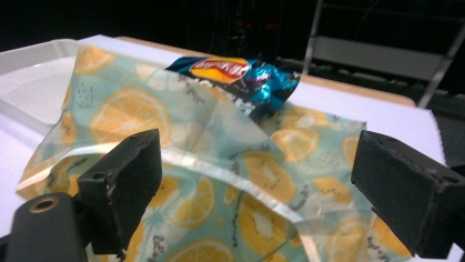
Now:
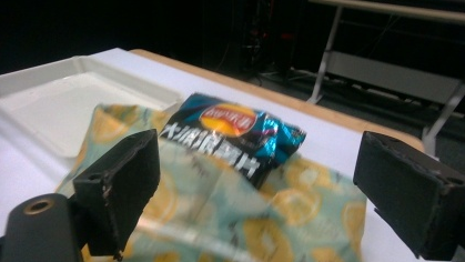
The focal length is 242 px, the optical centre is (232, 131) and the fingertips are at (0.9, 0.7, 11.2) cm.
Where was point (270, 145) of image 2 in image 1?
[264, 90]
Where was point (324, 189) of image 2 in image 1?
[322, 127]
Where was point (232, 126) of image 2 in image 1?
[224, 73]
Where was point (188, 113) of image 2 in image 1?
[176, 68]
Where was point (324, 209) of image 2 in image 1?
[323, 143]
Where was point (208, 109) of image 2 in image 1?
[197, 62]
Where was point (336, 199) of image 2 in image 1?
[335, 133]
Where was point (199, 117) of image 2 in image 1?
[189, 69]
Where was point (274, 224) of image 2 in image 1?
[274, 160]
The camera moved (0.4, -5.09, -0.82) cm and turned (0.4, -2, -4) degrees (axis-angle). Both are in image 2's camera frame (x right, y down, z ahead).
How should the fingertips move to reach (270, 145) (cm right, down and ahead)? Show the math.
Match in image 1: (264, 90)
Lens distortion: small
Corrected for the turn = (264, 90) rotated by (-0.4, 2, 4) degrees = (275, 94)
Disparity in y = 94 - 145 = -51 px
Pixels from centre = 94 - 131 = -37 px
Depth = (focal length * move down - pixels from centre * move ahead) / disparity = (242 * (-5.09) - (-37) * (-0.82)) / (-51) = (-1231.78 - 30.34) / (-51) = -1262.12 / (-51) = 24.7 cm
Right of the camera = (x - centre x) * depth / focal length = (270 - 232) * 24.7 / 242 = 3.9 cm
Down from the camera = (y - centre y) * depth / focal length = (145 - 131) * 24.7 / 242 = 1.4 cm
Offset = (right, down, depth) - fingertips = (3.9, 1.4, 24.7) - (0.9, 0.7, 11.2) = (3.0, 0.7, 13.5) cm
Between the fingers? no
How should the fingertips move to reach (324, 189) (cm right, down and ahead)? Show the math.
Match in image 1: (322, 127)
Lens distortion: small
Corrected for the turn = (322, 127) rotated by (-0.4, 2, 4) degrees = (332, 135)
Disparity in y = 135 - 189 = -54 px
Pixels from centre = 135 - 131 = 4 px
Depth = (focal length * move down - pixels from centre * move ahead) / disparity = (242 * (-5.09) - 4 * (-0.82)) / (-54) = (-1231.78 - (-3.28)) / (-54) = -1228.5 / (-54) = 22.8 cm
Right of the camera = (x - centre x) * depth / focal length = (324 - 232) * 22.8 / 242 = 8.7 cm
Down from the camera = (y - centre y) * depth / focal length = (189 - 131) * 22.8 / 242 = 5.5 cm
Offset = (right, down, depth) - fingertips = (8.7, 5.5, 22.8) - (0.9, 0.7, 11.2) = (7.8, 4.8, 11.6) cm
Between the fingers? no
